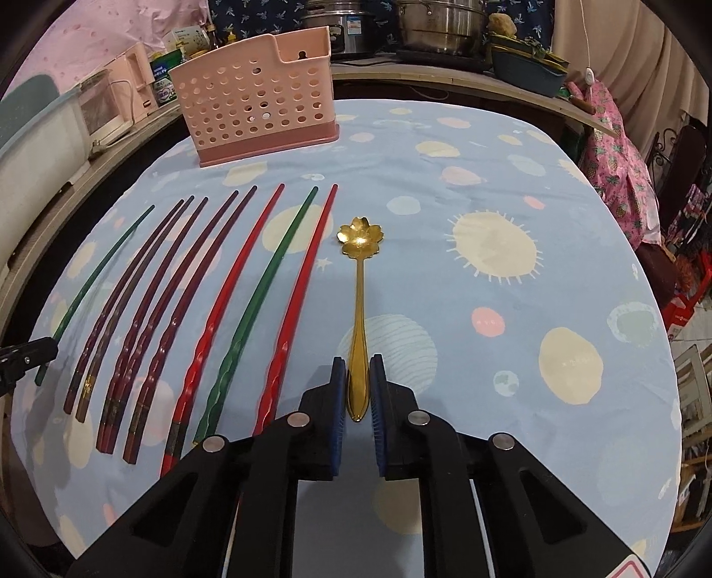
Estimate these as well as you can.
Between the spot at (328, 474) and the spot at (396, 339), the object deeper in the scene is the spot at (396, 339).
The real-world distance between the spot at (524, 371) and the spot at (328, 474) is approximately 10.7 cm.
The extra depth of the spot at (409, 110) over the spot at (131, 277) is 16.2 cm.
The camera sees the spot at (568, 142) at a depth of 54.7 cm.
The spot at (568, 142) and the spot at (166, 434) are 102.1 cm apart.
